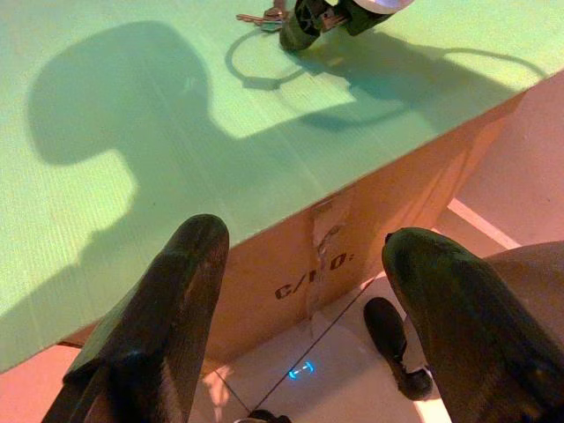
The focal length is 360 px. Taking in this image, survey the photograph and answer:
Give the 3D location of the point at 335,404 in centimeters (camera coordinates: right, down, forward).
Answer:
(9.2, 35.5, 64.4)

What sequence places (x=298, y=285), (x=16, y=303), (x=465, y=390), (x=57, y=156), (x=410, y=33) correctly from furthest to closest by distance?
(x=298, y=285), (x=410, y=33), (x=57, y=156), (x=16, y=303), (x=465, y=390)

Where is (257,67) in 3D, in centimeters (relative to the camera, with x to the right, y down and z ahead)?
(-2.3, -12.3, 30.2)

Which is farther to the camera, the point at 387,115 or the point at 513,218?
the point at 513,218

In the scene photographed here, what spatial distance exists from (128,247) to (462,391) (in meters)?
0.214

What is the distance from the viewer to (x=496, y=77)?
29.3cm

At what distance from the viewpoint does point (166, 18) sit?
1.102 feet

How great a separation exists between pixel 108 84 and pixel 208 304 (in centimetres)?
28.8

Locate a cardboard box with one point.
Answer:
[352,238]

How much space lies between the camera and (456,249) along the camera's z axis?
0.080 metres

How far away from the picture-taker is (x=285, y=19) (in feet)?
0.998

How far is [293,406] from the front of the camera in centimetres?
64.6

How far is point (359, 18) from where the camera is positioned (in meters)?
0.268

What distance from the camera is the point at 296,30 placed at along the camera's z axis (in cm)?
29.1

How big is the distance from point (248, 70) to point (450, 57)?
0.175m

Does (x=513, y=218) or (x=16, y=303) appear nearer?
(x=16, y=303)

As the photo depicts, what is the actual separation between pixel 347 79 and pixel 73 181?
0.746 feet

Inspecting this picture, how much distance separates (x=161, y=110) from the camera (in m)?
0.285
